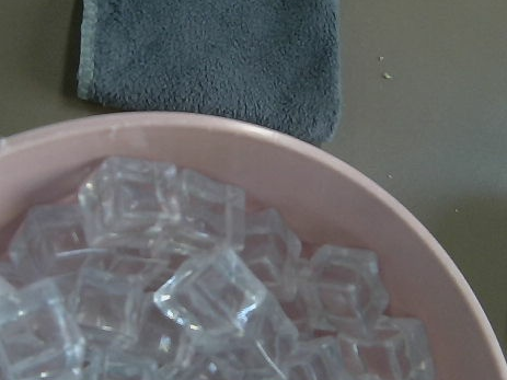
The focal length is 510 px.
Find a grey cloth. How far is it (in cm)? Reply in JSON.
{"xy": [209, 33], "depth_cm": 23.3}
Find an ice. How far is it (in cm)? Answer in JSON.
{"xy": [36, 345], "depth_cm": 14.2}
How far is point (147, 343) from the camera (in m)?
0.158
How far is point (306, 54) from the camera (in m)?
0.243
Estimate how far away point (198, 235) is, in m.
0.160
